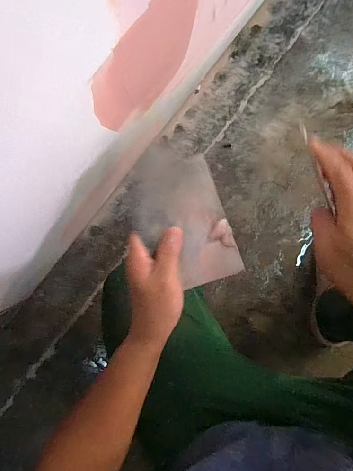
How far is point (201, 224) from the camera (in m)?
0.346
